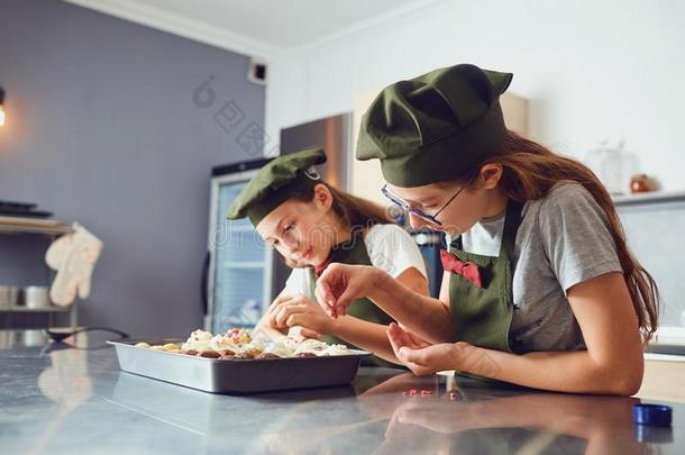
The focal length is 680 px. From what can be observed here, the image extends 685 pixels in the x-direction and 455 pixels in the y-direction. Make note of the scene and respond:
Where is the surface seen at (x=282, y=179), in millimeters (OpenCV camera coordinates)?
(-141, -114, 1596)

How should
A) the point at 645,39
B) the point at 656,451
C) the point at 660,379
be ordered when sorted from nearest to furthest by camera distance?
the point at 656,451 → the point at 660,379 → the point at 645,39

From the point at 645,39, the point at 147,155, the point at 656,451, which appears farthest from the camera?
the point at 147,155

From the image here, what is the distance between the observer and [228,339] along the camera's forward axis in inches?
45.6

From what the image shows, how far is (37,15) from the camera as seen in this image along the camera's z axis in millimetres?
3967

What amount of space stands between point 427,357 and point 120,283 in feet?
11.5

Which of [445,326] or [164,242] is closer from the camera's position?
[445,326]

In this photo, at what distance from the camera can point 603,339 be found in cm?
101

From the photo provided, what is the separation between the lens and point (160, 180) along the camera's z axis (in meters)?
4.46

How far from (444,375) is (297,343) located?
0.98 ft

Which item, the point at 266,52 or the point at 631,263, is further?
the point at 266,52

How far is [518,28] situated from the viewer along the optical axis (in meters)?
3.60

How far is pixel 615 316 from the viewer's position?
100cm

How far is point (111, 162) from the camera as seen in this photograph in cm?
425

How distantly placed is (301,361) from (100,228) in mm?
3434

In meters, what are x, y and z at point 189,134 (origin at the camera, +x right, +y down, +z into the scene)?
(-1.05, -0.64, 4.62)

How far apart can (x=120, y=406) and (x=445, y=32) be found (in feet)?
11.5

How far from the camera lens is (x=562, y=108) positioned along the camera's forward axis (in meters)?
3.35

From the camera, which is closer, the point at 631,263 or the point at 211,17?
the point at 631,263

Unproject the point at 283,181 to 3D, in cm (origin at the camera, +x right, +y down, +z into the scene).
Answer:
(-14, -11, 160)

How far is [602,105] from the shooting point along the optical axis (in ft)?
10.5

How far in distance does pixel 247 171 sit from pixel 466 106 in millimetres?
3314

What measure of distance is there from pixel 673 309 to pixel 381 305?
2021 millimetres
